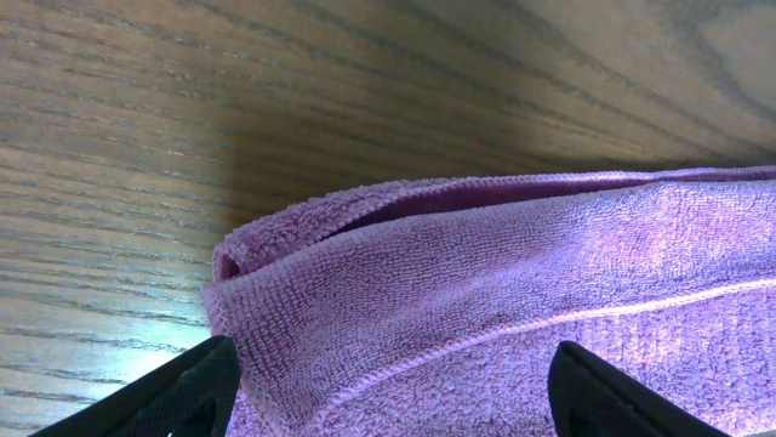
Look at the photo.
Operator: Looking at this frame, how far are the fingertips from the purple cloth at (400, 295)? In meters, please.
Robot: 0.031 meters
